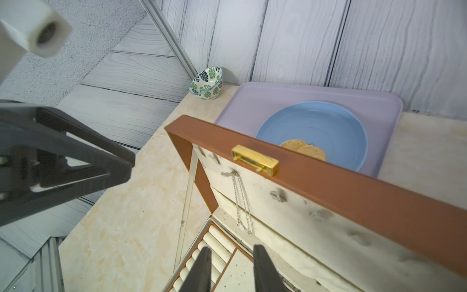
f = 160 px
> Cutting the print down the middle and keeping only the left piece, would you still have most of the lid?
no
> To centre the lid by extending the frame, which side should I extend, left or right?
right
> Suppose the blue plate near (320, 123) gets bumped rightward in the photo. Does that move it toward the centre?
no
